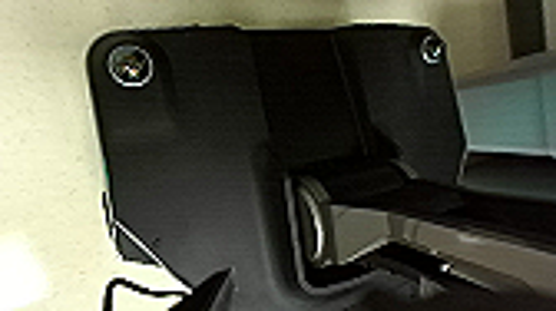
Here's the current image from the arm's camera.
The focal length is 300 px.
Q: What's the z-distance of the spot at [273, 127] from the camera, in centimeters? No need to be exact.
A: 50
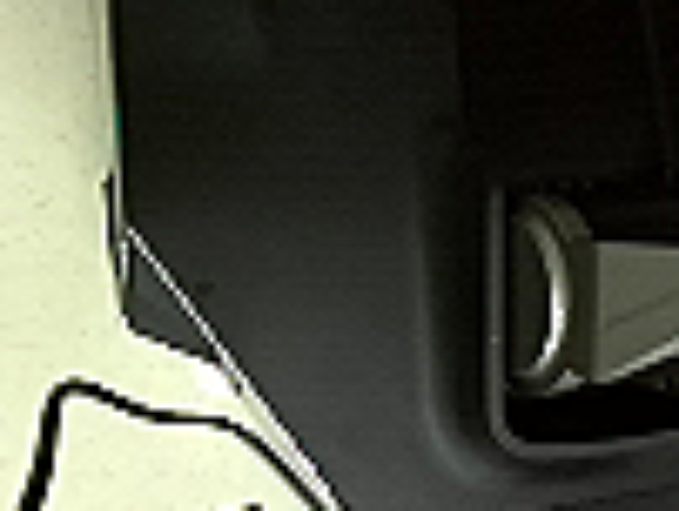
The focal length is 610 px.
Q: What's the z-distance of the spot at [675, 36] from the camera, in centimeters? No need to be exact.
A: 48
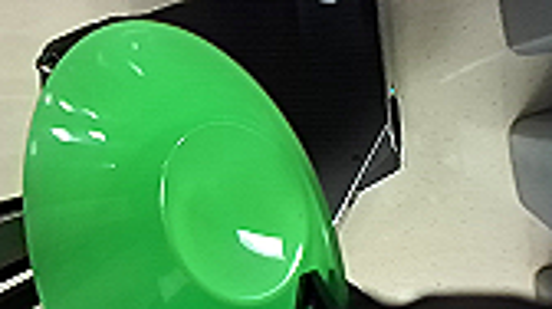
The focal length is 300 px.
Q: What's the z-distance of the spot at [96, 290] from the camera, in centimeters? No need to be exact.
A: 18
